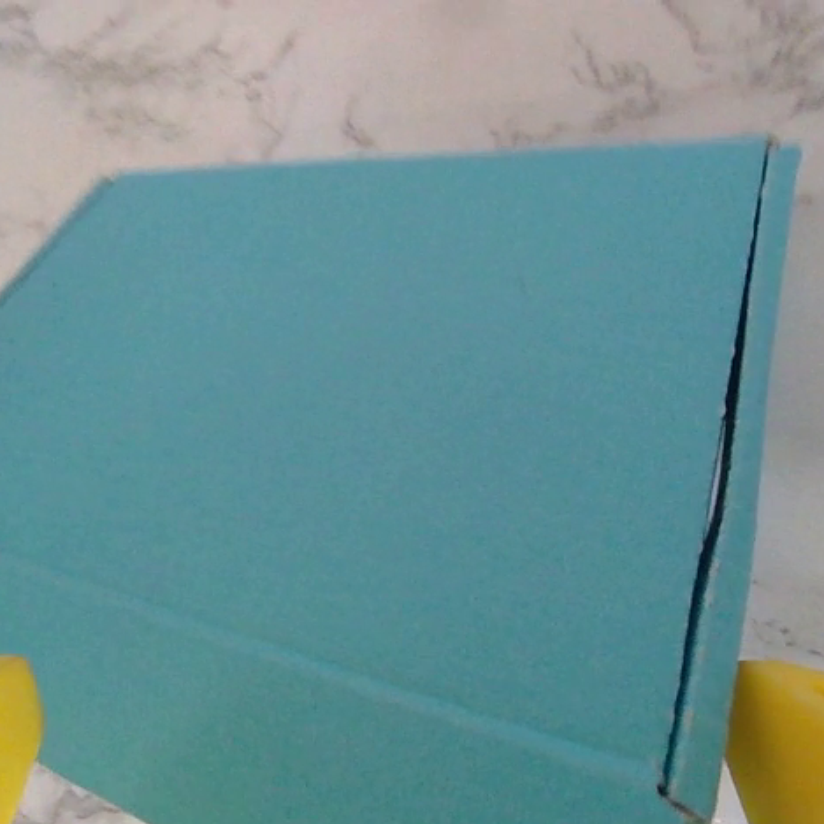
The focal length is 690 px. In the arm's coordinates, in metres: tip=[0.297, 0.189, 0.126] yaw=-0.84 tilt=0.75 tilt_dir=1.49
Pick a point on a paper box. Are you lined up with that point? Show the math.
Paper box: pixel (341, 475)
Spot straight below the gripper: (378, 694)
Error right in the picture ≈ -0.014 m
Error up in the picture ≈ 0.030 m
Picture right, in the arm's axes = (cos(yaw), sin(yaw)) = (cos(-0.84), sin(-0.84)) = (0.667, -0.745)
Picture up, in the arm's axes = (-sin(yaw), cos(yaw)) = (0.745, 0.667)
Move = error right × picture right + error up × picture up = -0.014 × (0.667, -0.745) + 0.030 × (0.745, 0.667) = (0.013, 0.030) m
Target = tip + move = (0.297, 0.189) + (0.013, 0.030) = (0.310, 0.219) m
Distance to move = √(0.013² + 0.030²) = 0.033 m
Lined up (within 0.02 m)? 0.033 ≥ 0.02, so no
